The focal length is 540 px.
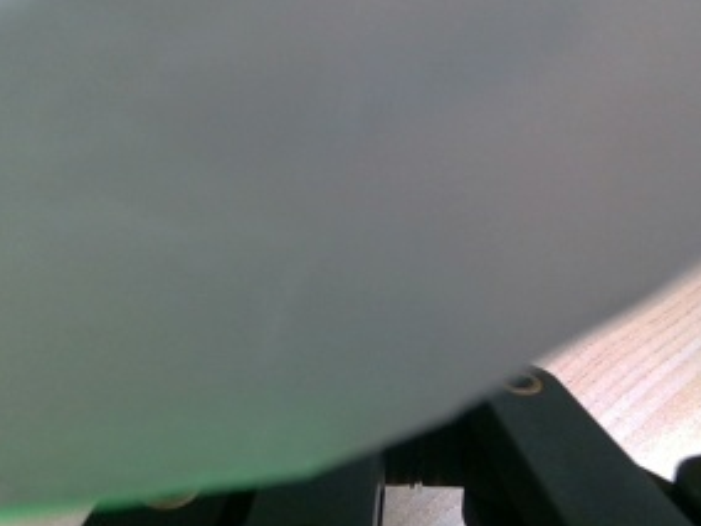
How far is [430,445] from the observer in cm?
7.5

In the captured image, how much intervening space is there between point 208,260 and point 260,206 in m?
0.019

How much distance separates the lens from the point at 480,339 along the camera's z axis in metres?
0.103

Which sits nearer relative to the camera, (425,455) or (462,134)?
(425,455)

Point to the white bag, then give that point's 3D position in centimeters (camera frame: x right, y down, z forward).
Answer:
(265, 198), at (-1.9, -1.4, 12.0)

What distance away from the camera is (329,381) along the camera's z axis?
91mm

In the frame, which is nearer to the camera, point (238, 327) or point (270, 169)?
point (238, 327)

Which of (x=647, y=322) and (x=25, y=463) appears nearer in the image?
(x=25, y=463)

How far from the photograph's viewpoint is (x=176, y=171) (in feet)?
0.399

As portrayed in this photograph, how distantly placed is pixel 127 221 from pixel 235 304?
0.105 feet

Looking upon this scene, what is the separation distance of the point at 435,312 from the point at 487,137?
0.061 metres

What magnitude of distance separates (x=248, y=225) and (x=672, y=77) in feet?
0.439

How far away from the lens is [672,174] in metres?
0.146

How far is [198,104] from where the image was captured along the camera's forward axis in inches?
5.28

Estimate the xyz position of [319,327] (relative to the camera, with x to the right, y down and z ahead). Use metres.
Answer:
(-0.006, 0.012, 0.097)

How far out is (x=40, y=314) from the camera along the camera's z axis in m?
0.094

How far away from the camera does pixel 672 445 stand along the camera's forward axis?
0.392ft

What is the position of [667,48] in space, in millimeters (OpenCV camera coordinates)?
(96, -65, 161)
